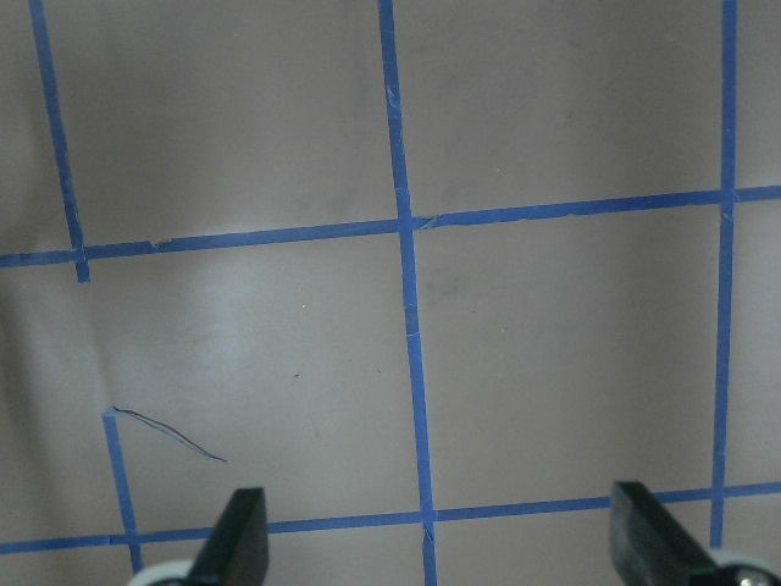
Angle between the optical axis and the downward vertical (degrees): 11
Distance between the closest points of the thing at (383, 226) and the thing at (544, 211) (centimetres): 1.5
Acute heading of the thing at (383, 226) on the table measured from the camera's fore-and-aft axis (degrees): 84
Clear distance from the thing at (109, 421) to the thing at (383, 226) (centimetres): 12.0
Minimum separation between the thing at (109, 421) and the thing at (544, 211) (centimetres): 27.9
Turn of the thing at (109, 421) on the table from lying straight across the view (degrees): 86
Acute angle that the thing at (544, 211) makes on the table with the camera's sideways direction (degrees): 5
